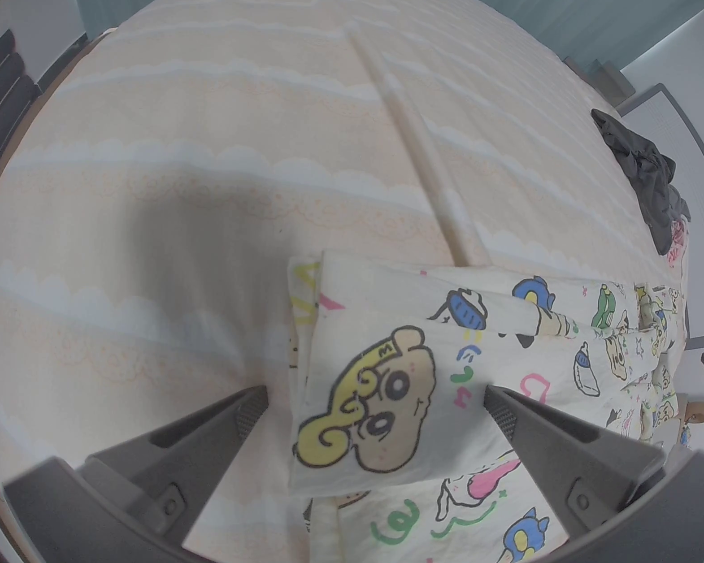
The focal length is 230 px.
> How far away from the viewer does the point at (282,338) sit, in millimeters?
Around 85mm.
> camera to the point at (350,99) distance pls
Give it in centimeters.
Around 12cm.
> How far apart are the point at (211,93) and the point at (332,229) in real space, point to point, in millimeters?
Around 114mm.
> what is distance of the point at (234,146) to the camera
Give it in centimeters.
Around 10cm.
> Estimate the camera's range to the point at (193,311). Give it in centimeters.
Around 8cm.
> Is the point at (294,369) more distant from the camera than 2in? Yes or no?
Yes.
